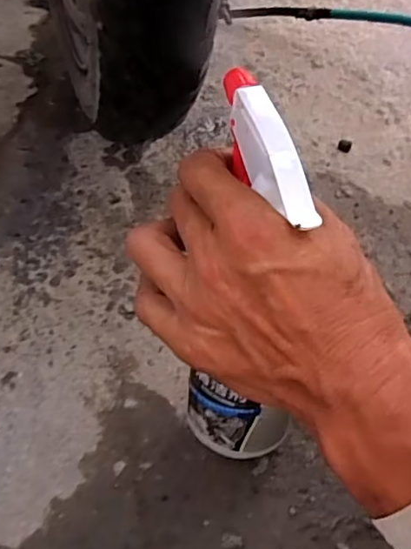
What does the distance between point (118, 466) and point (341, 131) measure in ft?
1.374

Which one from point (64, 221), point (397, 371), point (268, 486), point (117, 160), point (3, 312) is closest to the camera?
point (397, 371)

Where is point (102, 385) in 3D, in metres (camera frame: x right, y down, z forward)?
(-0.075, 0.080, 0.404)

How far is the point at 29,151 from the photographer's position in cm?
54.2

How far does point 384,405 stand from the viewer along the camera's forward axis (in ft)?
0.760

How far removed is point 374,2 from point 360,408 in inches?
28.84

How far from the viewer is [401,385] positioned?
232mm

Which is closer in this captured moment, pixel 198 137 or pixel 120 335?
pixel 120 335

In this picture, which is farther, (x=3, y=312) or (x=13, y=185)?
(x=13, y=185)

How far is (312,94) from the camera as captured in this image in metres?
0.644

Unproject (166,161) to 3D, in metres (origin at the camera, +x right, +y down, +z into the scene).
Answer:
(-0.040, -0.112, 0.550)

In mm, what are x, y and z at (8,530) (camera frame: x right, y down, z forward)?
(-120, 155, 339)

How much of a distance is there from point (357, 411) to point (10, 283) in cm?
30.3

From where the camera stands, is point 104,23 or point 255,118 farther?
point 104,23

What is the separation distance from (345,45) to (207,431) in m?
0.545

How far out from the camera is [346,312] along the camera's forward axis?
24.2cm

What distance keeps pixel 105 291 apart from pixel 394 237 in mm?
269

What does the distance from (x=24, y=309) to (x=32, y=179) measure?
14.6 cm

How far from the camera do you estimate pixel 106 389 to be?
1.320 feet

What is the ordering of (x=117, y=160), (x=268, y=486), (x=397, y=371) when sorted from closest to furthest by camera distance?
(x=397, y=371)
(x=268, y=486)
(x=117, y=160)

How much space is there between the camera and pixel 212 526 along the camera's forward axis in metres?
0.357

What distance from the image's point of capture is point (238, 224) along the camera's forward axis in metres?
0.242

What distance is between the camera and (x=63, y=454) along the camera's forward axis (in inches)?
14.57
